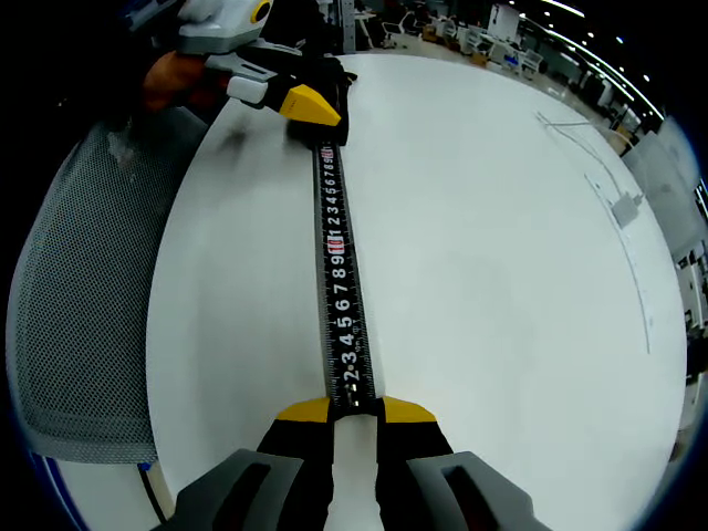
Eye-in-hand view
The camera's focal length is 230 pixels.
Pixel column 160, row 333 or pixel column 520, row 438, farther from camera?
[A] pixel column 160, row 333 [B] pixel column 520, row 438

A

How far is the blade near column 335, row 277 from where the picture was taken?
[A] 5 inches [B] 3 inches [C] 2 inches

A

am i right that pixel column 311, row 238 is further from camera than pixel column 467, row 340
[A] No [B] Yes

B

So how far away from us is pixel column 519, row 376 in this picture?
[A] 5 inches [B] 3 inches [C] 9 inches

A

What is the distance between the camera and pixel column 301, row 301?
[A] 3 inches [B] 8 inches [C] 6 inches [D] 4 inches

C

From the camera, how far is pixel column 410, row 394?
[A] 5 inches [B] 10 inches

A

